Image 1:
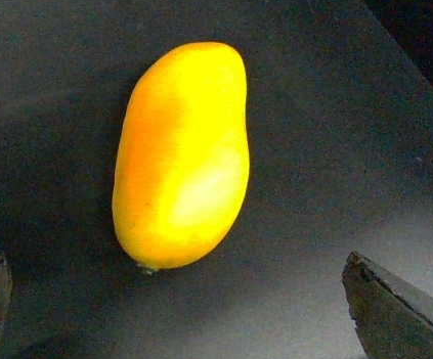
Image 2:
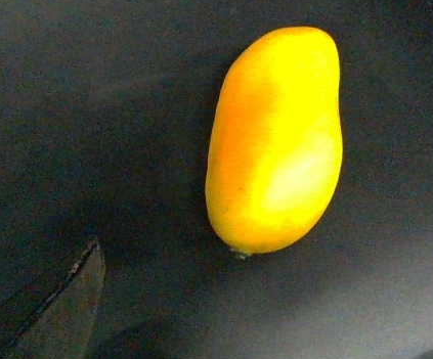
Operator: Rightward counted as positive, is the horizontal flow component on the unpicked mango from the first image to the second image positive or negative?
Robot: positive
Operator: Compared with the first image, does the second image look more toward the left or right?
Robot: left
